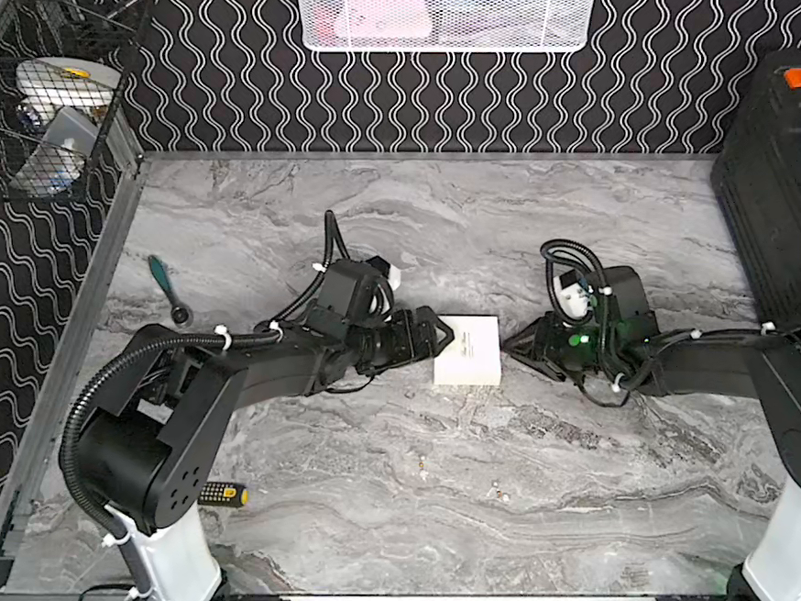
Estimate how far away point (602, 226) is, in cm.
113.7
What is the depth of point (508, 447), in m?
0.90
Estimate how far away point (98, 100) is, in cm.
83.3
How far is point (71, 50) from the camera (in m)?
0.93
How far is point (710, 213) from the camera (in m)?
1.15
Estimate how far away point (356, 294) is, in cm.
77.8
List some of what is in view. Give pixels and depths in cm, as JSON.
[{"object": "black plastic tool case", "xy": [789, 177], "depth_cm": 92.2}, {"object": "black wire mesh basket", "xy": [36, 105], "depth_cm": 83.9}, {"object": "pink triangular card", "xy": [394, 1], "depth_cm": 87.8}, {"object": "green handled screwdriver", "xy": [160, 274], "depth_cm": 106.0}]
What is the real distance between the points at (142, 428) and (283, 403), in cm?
44.1
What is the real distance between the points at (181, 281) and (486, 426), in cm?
51.4
